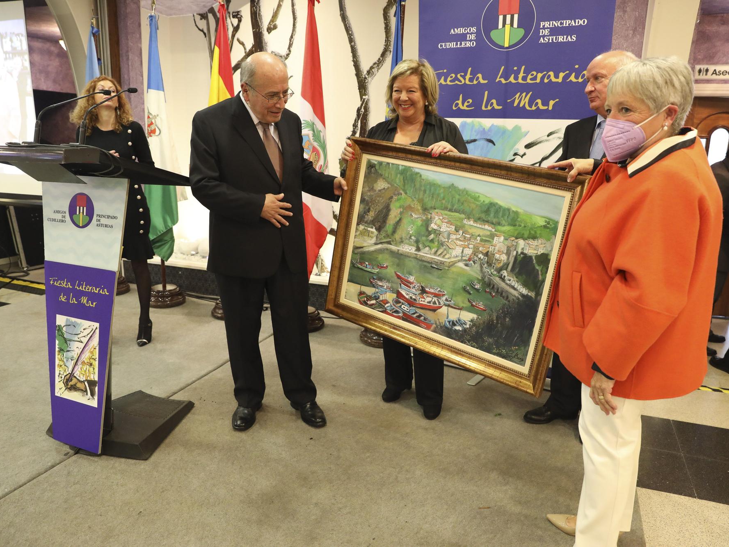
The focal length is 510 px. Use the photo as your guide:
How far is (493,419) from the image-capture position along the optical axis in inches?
109

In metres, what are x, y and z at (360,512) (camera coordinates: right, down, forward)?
(-0.01, 0.94, 2.02)

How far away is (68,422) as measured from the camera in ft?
7.67

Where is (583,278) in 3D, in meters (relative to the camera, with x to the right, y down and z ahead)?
(0.64, 0.01, 1.48)

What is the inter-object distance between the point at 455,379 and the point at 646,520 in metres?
1.39

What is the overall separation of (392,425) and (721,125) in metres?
4.38

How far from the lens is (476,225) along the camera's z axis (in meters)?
2.27

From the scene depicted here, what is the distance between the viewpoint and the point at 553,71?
9.97 feet

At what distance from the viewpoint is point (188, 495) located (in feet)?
6.87

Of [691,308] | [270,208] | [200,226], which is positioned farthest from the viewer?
[200,226]

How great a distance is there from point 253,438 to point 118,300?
278cm

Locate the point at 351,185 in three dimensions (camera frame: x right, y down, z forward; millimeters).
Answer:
(-63, -438, 2543)

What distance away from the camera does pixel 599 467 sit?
1522mm

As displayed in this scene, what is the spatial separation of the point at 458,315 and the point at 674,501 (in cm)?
119

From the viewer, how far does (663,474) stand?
2.36 metres

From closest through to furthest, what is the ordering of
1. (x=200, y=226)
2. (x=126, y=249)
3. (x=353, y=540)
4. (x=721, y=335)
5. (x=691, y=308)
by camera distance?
(x=691, y=308)
(x=353, y=540)
(x=126, y=249)
(x=721, y=335)
(x=200, y=226)

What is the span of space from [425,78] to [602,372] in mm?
1616

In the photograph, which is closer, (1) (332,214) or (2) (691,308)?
(2) (691,308)

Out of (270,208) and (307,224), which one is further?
(307,224)

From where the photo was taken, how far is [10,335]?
3.80 metres

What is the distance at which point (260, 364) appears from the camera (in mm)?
2670

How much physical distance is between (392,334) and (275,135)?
3.68 ft

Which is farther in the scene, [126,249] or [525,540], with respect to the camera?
[126,249]
